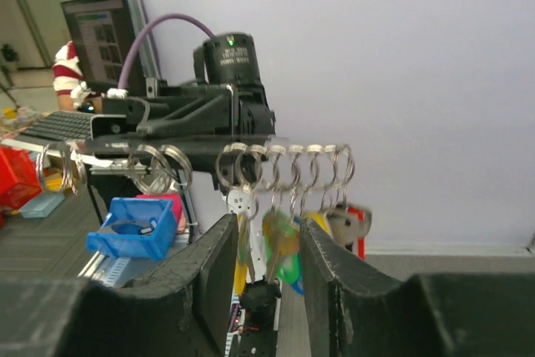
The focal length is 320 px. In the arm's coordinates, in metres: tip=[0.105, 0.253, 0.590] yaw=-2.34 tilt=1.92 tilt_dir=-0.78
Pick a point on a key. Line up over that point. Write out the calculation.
Key: pixel (281, 230)
Where the gripper would land: (267, 230)
Offset right in the picture ≈ 0.006 m
Offset up in the picture ≈ 0.001 m
Picture right, in the arm's axes = (cos(yaw), sin(yaw)) = (cos(-2.34), sin(-2.34)) = (-0.696, -0.718)
Picture up, in the arm's axes = (-sin(yaw), cos(yaw)) = (0.718, -0.696)
Move = offset right * picture right + offset up * picture up = 0.006 * (-0.696, -0.718) + 0.001 * (0.718, -0.696) = (-0.003, -0.005) m
Goal = tip + move = (0.105, 0.253) + (-0.003, -0.005) = (0.102, 0.248) m
Length of the move = sqrt((-0.003)^2 + (-0.005)^2) = 0.006 m
Lined up before moving (within 0.02 m)? 0.006 < 0.02, so yes
